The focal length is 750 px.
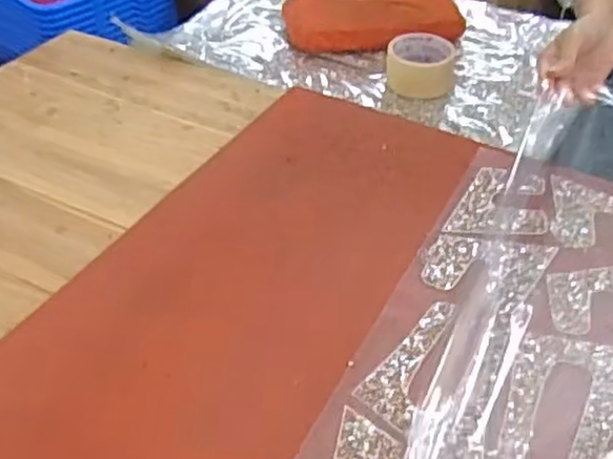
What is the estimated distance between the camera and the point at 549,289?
661mm

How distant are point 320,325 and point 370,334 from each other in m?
0.043

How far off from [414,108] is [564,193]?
299mm

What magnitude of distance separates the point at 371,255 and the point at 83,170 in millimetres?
327

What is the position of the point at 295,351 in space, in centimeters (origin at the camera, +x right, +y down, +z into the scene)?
(-0.7, 9.9, 61.9)

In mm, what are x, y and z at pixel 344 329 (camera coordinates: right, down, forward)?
(33, 84, 638)

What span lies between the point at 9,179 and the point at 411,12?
613 mm

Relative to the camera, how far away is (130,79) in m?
0.951

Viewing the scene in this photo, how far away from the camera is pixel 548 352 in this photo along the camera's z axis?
1.988 ft

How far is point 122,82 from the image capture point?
0.944m

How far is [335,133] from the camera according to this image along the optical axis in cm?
84.1

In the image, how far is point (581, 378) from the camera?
586 mm

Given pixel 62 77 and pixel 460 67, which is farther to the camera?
pixel 460 67

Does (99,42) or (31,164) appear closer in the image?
(31,164)

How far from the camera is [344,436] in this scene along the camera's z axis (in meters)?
0.563

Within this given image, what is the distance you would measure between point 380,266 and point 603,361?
21.3 cm

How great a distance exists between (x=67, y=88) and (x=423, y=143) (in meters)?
0.431

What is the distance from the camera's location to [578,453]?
0.542 metres

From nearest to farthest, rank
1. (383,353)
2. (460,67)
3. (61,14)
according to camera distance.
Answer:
(383,353)
(460,67)
(61,14)

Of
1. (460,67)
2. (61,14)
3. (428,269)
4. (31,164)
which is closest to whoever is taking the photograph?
(428,269)

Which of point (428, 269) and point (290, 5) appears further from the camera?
point (290, 5)

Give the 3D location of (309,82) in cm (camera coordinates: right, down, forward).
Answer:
(0.6, -20.3, 104.0)

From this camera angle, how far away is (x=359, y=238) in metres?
0.716
